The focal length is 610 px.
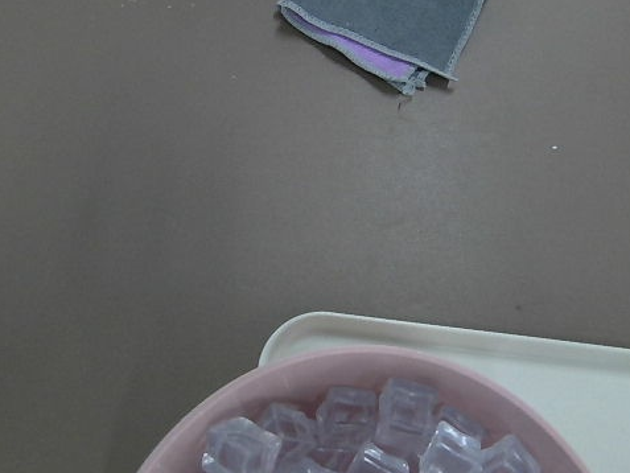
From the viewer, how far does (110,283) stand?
1.184 ft

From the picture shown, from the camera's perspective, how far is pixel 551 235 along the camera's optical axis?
38.7 centimetres

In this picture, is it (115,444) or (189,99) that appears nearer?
(115,444)

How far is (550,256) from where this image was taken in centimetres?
38.1

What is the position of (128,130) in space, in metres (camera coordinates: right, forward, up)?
(-0.122, 0.406, 0.070)

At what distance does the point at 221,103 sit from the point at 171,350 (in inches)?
6.75

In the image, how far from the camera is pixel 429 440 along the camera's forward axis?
0.843ft

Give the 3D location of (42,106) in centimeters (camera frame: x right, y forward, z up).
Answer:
(-17.9, 41.0, 8.6)

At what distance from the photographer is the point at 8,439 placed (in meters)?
0.322

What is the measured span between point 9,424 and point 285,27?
0.314m

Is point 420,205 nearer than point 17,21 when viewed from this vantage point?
Yes

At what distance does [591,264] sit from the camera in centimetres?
38.0

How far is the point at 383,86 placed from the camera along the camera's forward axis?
1.416 ft

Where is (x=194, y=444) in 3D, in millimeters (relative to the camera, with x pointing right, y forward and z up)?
(-48, 244, -83)

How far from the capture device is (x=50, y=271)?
36.3cm

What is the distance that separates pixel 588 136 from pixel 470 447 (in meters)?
0.264

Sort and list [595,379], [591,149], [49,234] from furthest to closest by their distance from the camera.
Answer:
1. [591,149]
2. [49,234]
3. [595,379]

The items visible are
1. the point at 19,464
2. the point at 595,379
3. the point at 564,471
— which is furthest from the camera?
the point at 595,379

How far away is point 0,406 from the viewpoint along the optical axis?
329 millimetres

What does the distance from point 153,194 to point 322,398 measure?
0.184 m

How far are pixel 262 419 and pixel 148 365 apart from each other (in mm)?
106

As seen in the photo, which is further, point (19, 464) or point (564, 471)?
point (19, 464)

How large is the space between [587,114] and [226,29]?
10.41 inches
